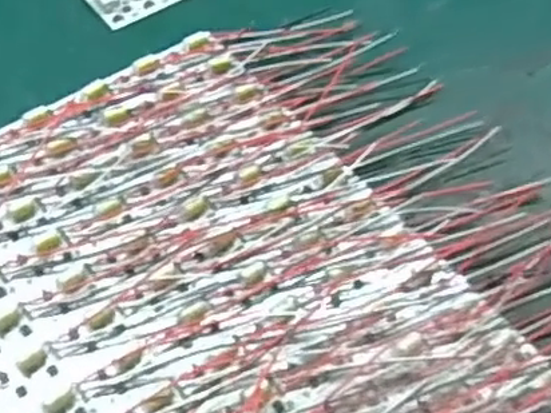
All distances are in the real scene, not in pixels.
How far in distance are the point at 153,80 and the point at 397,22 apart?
0.160 meters

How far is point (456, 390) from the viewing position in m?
0.368

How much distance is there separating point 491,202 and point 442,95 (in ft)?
0.253

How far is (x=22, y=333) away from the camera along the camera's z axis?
346mm

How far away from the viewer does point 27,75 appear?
0.428m

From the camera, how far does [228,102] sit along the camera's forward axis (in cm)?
43.9

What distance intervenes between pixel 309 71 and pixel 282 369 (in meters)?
0.181

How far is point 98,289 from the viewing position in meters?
0.364

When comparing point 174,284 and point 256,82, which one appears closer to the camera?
point 174,284

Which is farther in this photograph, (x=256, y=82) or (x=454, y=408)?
(x=256, y=82)

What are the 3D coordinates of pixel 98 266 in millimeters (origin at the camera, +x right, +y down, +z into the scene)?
(-84, 28, 370)

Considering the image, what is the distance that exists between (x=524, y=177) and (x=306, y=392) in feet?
0.584

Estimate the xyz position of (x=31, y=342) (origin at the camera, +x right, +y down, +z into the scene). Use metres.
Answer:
(-0.107, 0.059, 0.344)

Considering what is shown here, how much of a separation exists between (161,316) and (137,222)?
0.051 m

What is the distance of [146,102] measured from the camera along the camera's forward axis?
16.82 inches

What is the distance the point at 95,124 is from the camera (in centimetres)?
41.3

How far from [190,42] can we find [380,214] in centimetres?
14.8

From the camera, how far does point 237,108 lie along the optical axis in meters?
0.439

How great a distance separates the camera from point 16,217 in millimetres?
376

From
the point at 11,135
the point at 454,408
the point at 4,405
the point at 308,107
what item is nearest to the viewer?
the point at 4,405

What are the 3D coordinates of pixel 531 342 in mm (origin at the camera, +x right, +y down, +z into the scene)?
(113, 61, 392)

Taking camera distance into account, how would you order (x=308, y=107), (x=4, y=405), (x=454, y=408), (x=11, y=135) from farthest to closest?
(x=308, y=107) > (x=11, y=135) > (x=454, y=408) > (x=4, y=405)

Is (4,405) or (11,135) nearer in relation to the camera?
(4,405)
